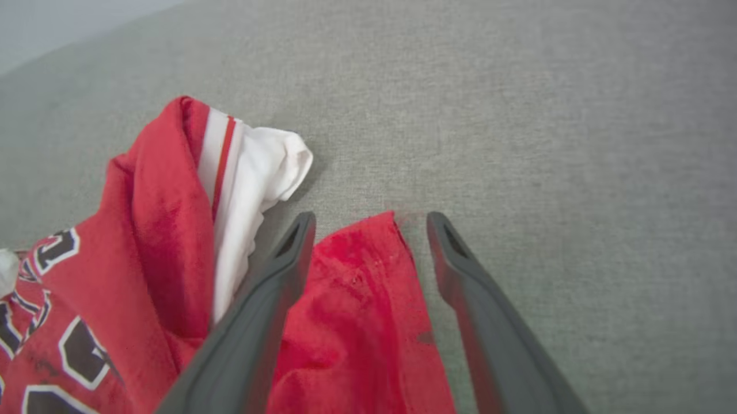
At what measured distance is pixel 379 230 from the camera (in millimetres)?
138

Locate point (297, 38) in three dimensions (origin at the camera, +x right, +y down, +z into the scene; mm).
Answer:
(-55, -131, 220)

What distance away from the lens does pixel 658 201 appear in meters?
0.123

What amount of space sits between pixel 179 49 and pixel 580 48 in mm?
325

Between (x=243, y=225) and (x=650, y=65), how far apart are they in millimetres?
235

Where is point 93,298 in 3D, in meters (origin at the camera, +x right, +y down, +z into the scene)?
(-0.103, 0.036, 0.101)

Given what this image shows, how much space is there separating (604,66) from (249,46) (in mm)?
252

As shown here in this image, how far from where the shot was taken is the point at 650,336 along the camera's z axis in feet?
0.354

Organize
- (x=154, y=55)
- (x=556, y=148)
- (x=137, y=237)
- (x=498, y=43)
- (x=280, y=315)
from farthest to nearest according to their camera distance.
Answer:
(x=154, y=55), (x=498, y=43), (x=556, y=148), (x=137, y=237), (x=280, y=315)

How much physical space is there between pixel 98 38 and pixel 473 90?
479 mm

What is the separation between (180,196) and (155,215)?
0.54 inches

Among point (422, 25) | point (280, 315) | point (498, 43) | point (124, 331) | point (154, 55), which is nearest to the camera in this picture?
point (280, 315)

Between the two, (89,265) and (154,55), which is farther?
(154,55)

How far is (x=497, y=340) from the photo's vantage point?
64 mm

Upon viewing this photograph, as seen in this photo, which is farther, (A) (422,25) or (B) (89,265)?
(A) (422,25)

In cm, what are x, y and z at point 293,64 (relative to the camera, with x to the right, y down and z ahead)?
(-5.5, -10.4, 20.7)

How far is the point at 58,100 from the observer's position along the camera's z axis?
291 millimetres

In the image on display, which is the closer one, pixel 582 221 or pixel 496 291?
pixel 496 291

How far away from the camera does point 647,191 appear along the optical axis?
0.126 m

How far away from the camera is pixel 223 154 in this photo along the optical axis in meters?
0.140

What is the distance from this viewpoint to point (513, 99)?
0.156 metres

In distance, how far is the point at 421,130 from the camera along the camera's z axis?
0.161m

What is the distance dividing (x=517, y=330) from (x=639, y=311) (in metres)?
0.092
